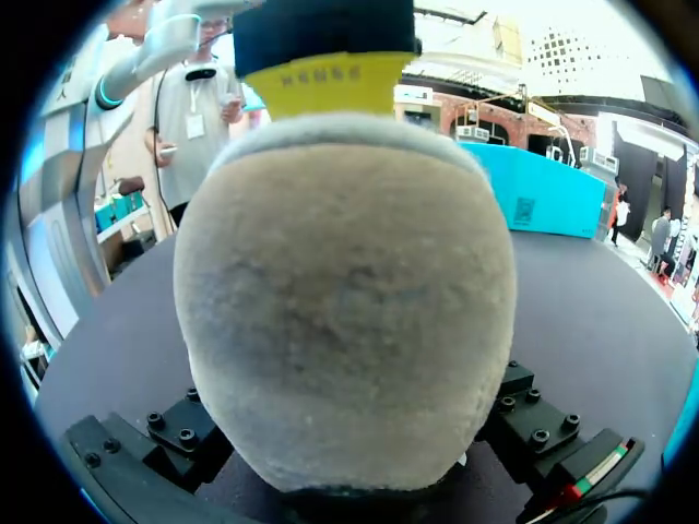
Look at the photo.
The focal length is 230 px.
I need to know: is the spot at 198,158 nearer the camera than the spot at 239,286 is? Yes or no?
No.
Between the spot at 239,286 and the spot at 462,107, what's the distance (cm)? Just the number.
636
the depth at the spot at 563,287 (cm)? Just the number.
19
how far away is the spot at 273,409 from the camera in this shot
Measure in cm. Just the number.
4
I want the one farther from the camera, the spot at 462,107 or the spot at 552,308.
spot at 462,107
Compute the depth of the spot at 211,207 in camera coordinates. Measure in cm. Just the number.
4
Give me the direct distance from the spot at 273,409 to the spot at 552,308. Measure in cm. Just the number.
24
